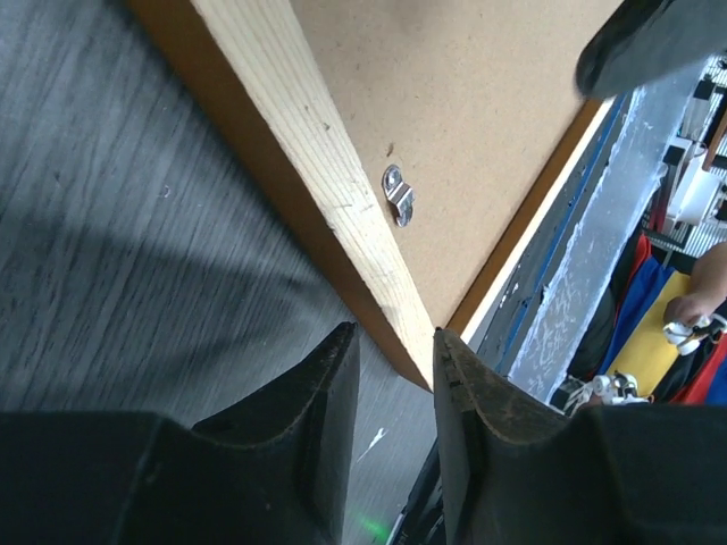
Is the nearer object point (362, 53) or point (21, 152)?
point (21, 152)

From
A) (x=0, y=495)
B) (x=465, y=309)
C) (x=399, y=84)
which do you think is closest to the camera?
(x=0, y=495)

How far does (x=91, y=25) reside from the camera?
0.077m

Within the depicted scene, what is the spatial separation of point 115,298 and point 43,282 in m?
0.014

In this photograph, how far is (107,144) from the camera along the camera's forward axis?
0.086 m

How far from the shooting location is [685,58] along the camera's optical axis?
3.94 inches

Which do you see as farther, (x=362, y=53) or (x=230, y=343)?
(x=230, y=343)

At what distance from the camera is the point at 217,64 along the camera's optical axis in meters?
0.077

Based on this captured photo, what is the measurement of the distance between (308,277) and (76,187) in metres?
0.069

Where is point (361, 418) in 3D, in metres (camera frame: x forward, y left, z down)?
(0.214, 0.000, 0.064)

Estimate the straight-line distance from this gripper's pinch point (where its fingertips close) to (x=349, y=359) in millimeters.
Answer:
29

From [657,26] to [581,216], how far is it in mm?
335

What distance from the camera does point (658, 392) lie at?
95.8cm

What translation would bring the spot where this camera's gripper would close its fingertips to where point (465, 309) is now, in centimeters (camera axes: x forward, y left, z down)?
(7.0, -3.7, -0.2)

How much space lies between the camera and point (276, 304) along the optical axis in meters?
0.138

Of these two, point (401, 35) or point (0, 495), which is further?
point (401, 35)

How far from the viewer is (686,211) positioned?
0.960 m

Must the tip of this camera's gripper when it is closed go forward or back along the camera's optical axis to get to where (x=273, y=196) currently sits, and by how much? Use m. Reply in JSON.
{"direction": "back", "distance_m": 0.033}

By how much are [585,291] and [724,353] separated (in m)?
0.651

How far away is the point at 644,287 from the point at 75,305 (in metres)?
1.100

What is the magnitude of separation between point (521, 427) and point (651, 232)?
3.830 ft

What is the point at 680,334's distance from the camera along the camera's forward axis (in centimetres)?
88.9

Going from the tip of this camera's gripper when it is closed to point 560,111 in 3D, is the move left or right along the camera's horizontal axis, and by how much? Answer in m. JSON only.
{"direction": "right", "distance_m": 0.087}

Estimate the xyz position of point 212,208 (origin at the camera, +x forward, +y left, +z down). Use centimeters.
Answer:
(10.8, 3.2, -1.4)

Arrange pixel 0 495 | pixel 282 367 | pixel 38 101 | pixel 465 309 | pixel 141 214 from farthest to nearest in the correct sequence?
pixel 465 309
pixel 282 367
pixel 141 214
pixel 38 101
pixel 0 495

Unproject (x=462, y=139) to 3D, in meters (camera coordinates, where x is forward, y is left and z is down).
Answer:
(0.161, -0.033, -0.044)

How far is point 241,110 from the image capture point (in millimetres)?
85
